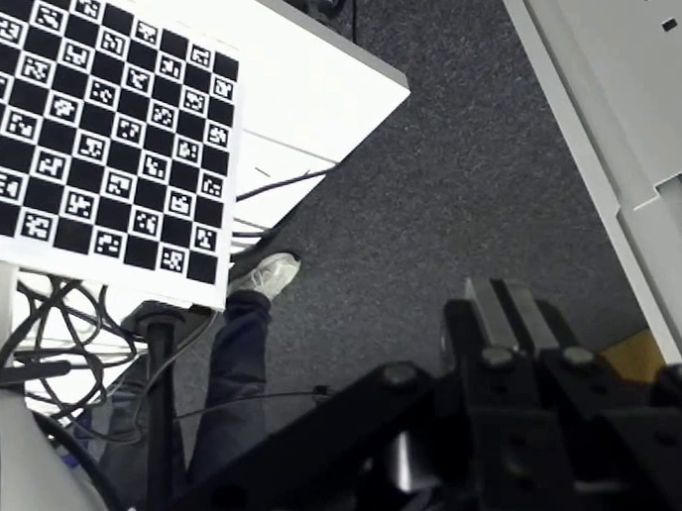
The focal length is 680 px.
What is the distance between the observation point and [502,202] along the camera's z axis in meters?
2.065

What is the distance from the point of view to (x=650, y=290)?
440mm

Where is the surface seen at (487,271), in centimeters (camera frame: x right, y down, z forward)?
(52.3, 5.7, 240.2)

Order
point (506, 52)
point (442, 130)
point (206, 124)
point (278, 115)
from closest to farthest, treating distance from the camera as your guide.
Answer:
point (206, 124) < point (278, 115) < point (506, 52) < point (442, 130)

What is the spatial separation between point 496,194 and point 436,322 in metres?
0.771

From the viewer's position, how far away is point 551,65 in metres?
0.549

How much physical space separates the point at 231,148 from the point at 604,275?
7.696ft

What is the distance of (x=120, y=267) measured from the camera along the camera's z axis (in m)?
0.413

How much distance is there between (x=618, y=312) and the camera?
9.363ft

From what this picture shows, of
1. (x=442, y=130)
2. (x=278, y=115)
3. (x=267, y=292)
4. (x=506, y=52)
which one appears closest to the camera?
(x=278, y=115)

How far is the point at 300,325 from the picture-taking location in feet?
8.200

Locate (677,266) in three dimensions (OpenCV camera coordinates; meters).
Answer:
(0.219, 0.007, 0.434)

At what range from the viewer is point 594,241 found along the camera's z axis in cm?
234.4

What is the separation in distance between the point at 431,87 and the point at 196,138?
123.6 centimetres

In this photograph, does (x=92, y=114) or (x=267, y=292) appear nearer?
(x=92, y=114)

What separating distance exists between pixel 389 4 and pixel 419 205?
72.9cm

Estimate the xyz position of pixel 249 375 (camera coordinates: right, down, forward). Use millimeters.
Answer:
(-259, 343, 1953)

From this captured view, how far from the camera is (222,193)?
0.473 meters

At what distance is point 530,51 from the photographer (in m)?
0.573

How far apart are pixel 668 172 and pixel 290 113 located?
304 mm

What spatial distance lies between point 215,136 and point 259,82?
0.300ft

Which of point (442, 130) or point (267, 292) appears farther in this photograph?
point (267, 292)

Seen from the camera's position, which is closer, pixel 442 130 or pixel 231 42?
pixel 231 42
